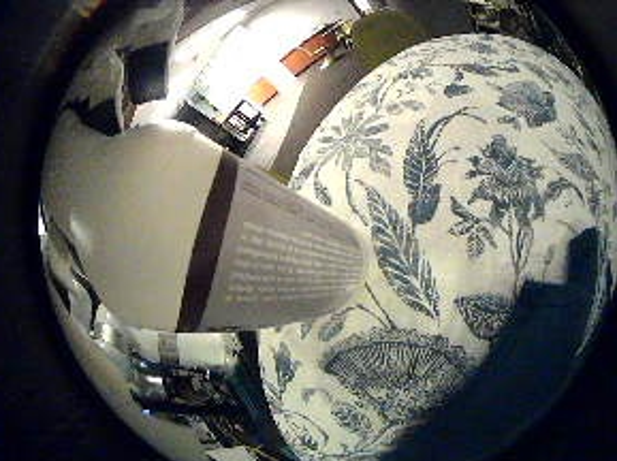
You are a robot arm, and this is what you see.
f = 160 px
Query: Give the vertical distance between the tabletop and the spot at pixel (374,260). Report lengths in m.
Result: ~0.000 meters
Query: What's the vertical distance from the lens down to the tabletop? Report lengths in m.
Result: ~0.121 meters
